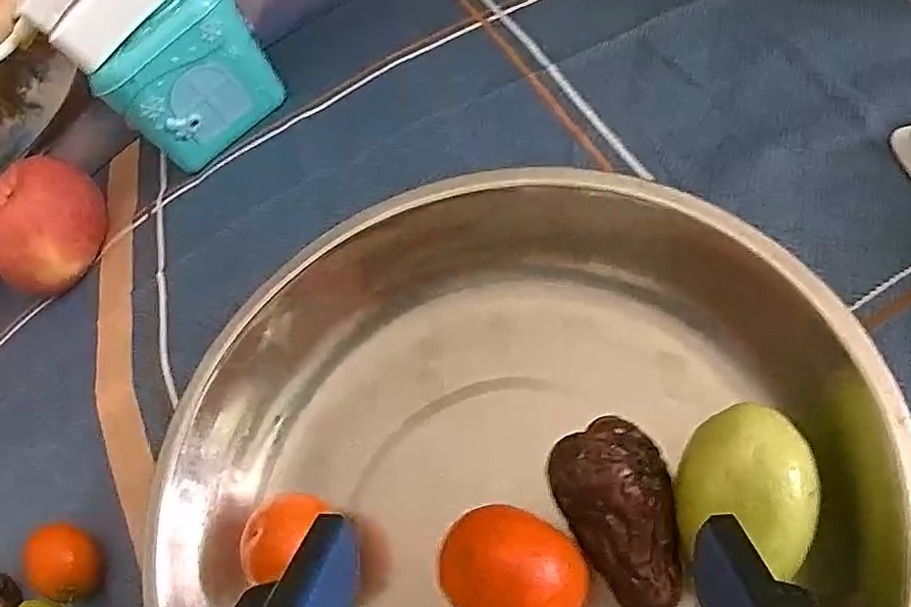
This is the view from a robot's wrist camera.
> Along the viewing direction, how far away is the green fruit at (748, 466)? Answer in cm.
14.2 cm.
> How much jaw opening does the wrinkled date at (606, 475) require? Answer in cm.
2.7 cm.
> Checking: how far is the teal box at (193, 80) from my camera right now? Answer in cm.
24.5 cm.
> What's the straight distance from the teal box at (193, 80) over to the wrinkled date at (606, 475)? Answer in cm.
25.7 cm.
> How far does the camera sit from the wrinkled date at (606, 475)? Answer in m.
0.152 m.
